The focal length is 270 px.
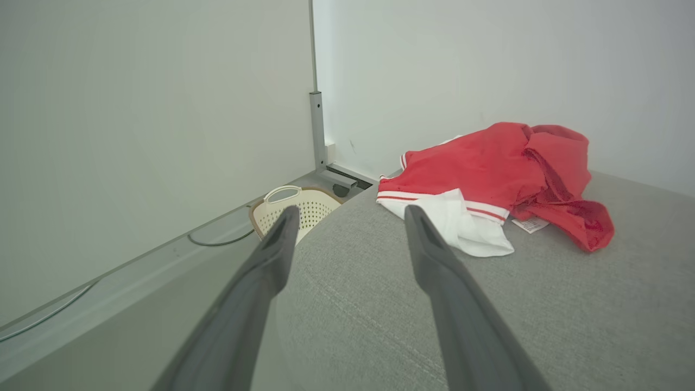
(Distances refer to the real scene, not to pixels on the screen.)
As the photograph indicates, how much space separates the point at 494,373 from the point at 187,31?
81.3 centimetres

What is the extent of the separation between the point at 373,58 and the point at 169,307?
94.0 centimetres

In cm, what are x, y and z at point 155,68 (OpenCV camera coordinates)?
(-43.2, -31.1, 57.7)

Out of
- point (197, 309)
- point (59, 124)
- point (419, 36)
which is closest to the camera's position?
point (59, 124)

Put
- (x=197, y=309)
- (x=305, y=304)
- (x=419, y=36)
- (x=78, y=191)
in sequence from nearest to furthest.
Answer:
1. (x=305, y=304)
2. (x=78, y=191)
3. (x=197, y=309)
4. (x=419, y=36)

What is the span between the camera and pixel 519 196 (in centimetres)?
29.5

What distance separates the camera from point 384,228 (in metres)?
0.329

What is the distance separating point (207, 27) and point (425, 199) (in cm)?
68.3

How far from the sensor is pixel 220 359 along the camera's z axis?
0.184ft

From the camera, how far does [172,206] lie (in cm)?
70.6

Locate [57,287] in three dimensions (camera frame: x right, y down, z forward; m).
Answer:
(-0.654, 0.183, 0.563)

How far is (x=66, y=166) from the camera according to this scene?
51.5 centimetres

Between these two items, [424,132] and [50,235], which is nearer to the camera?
[50,235]

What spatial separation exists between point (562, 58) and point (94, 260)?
3.795 feet

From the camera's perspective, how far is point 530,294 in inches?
9.26

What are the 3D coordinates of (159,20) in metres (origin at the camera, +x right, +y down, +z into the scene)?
(-0.409, -0.406, 0.554)

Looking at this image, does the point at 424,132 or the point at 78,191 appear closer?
the point at 78,191

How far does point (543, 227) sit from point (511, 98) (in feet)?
1.581

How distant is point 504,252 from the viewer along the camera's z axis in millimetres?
274

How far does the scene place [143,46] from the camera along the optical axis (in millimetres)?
548

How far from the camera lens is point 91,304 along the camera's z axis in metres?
0.652

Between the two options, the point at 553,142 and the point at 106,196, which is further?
the point at 106,196

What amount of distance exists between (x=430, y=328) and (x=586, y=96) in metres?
0.641
